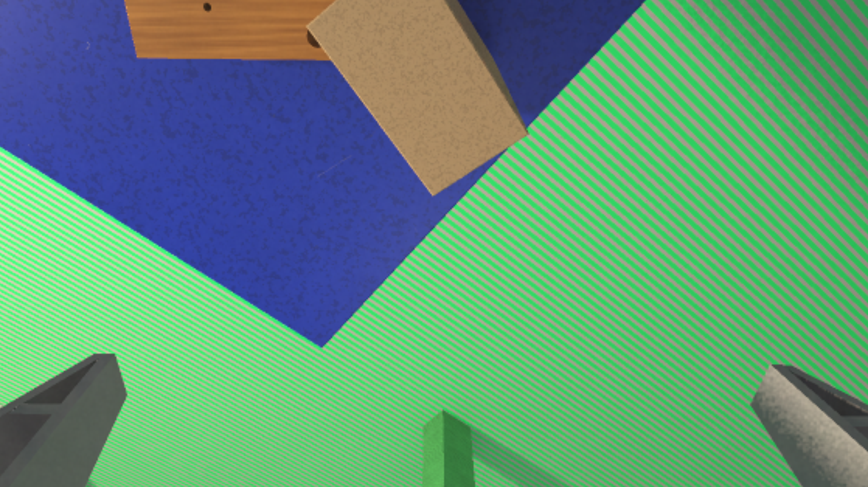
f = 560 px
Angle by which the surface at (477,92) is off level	0°
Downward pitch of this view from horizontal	62°
